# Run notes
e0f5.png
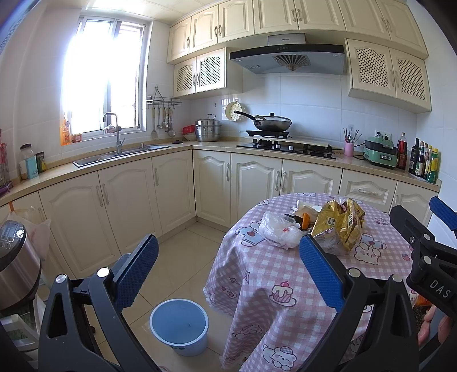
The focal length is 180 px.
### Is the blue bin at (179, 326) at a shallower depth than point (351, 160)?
Yes

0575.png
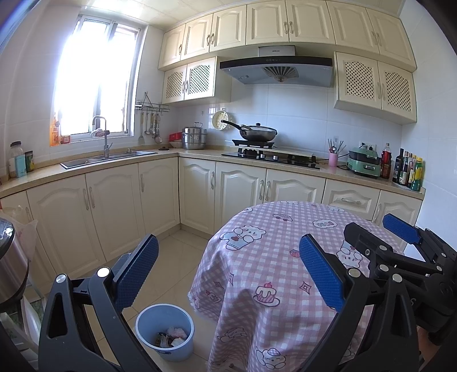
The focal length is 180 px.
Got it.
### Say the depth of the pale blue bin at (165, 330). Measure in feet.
2.1

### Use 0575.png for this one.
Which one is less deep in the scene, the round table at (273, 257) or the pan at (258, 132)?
round table

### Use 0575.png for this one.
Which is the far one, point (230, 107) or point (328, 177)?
point (230, 107)

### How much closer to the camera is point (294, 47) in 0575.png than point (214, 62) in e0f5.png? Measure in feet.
1.4

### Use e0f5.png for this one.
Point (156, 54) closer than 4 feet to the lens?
No

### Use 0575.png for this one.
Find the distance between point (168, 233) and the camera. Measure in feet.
5.2

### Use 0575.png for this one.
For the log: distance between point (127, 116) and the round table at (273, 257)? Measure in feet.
6.4

